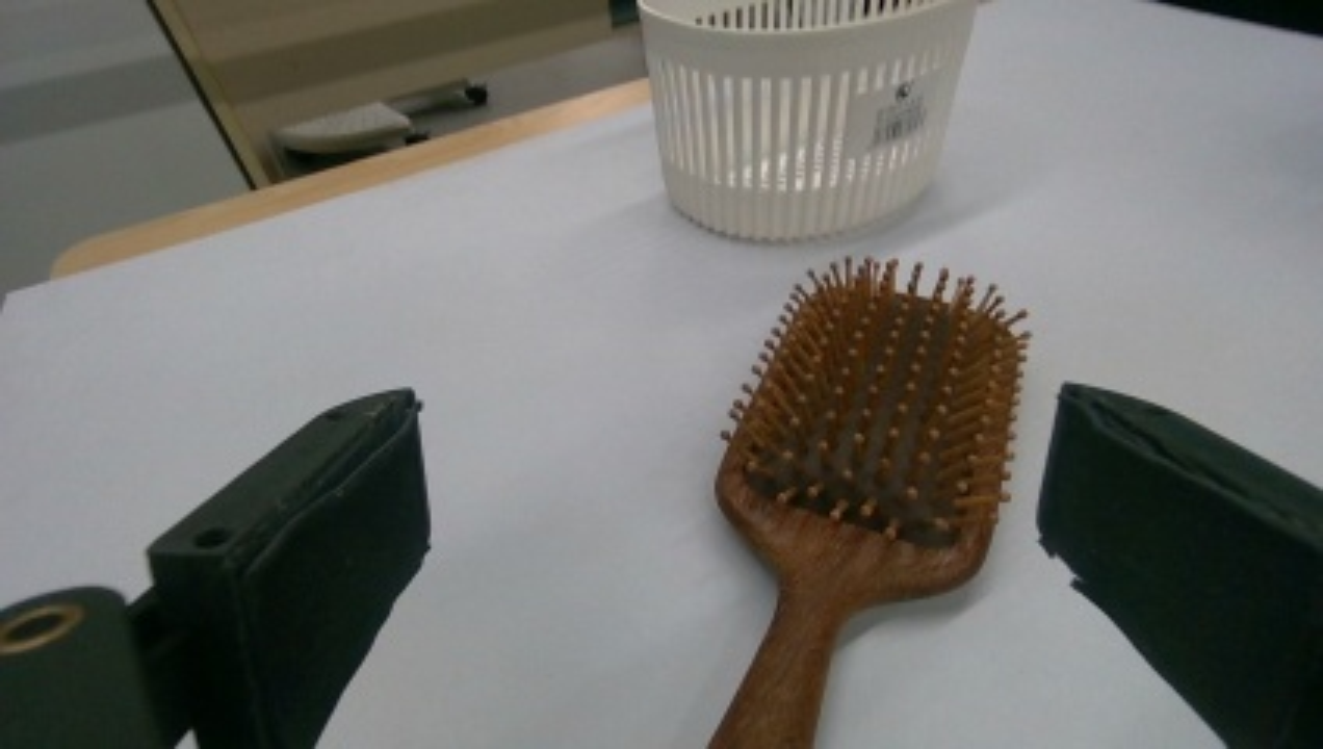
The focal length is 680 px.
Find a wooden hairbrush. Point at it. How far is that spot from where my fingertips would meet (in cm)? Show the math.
Where the fingertips would meet: at (720, 419), depth ≈ 11.4 cm
Wooden hairbrush: at (862, 469), depth ≈ 20.3 cm
Forward = object depth − fingertip depth = 20.3 − 11.4 = 8.9 cm
Right of the fingertips ≈ 5.0 cm
Down from the fingertips ≈ 2.1 cm
Distance = √(forward² + right² + down²) = √(8.9² + 5.0² + 2.1²) = 10.4 cm
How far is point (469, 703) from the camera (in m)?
0.183
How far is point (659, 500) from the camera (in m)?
0.228
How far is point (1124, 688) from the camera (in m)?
0.172
